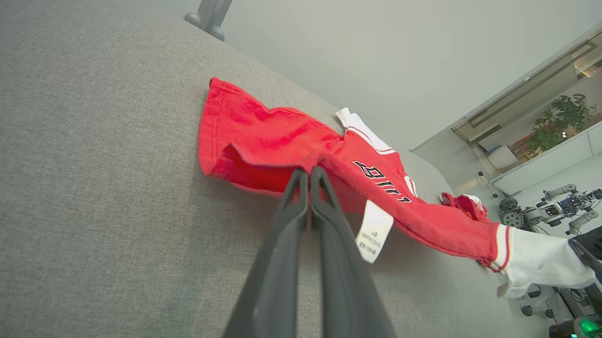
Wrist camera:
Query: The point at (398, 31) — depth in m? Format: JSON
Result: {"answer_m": 0.65}
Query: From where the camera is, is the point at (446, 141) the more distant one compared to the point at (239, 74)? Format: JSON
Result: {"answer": true}
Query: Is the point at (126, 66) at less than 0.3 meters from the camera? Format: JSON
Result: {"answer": true}
